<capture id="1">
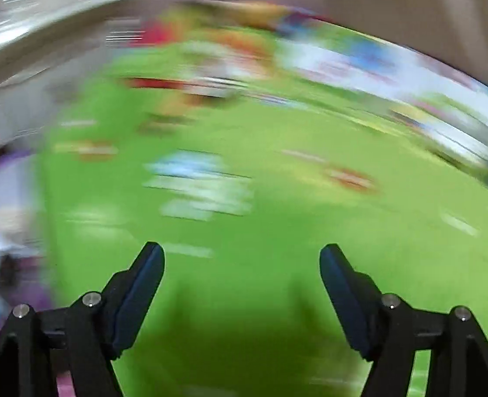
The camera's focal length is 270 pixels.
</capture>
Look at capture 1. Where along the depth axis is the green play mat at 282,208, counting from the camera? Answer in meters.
0.217 m
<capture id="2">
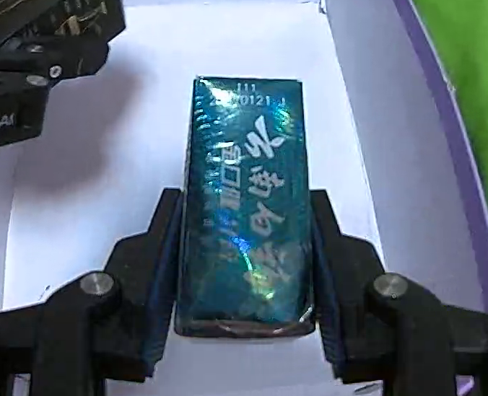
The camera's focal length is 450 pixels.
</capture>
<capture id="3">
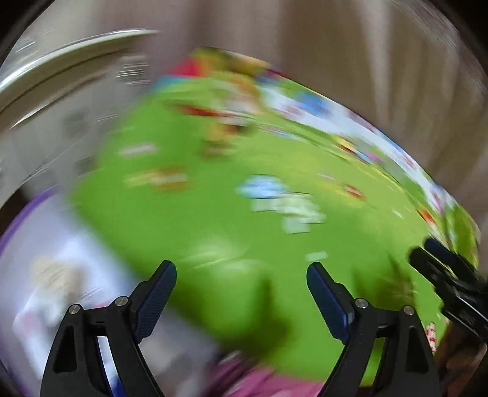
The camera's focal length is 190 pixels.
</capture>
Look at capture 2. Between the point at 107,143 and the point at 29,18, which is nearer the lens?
The point at 29,18
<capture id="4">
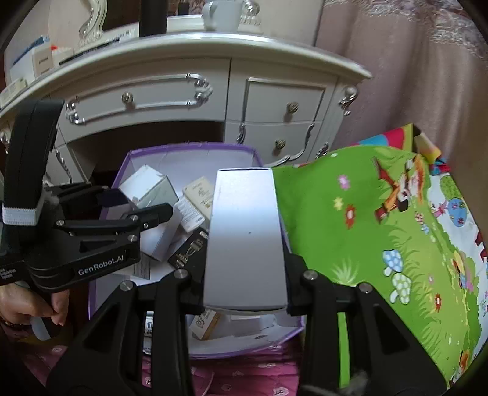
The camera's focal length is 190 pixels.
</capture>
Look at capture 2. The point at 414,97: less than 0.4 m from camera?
Yes
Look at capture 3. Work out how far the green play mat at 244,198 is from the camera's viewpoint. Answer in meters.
0.217 m
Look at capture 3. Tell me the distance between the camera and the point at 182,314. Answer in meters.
0.128 m
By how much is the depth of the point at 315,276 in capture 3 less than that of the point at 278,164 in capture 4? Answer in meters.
0.433 m
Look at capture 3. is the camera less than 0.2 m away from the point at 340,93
No
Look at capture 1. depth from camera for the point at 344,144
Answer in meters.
0.277 m
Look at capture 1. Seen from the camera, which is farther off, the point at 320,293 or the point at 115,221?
The point at 115,221
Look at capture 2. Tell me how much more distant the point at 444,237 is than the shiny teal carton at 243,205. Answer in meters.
0.086 m
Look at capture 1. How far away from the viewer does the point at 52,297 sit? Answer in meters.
0.160 m
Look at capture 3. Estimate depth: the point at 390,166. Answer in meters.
0.387 m
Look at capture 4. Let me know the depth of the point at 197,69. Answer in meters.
0.307 m
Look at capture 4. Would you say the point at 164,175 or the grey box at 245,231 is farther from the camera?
The point at 164,175
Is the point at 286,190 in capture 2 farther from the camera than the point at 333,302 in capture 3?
Yes
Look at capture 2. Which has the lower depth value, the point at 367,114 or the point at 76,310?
The point at 76,310
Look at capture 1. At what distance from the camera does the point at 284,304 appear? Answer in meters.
0.161 m
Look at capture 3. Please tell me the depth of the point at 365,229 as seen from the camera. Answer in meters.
0.229 m
